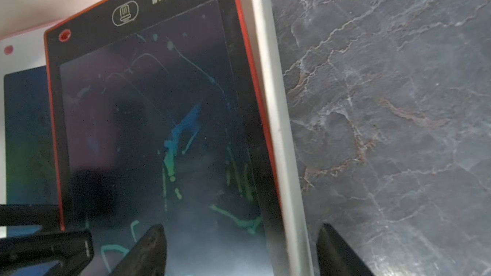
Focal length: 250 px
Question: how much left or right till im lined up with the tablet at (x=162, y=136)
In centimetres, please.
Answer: 4.8 to the left

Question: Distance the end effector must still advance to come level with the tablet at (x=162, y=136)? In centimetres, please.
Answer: 5.6

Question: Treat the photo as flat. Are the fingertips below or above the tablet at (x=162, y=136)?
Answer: below

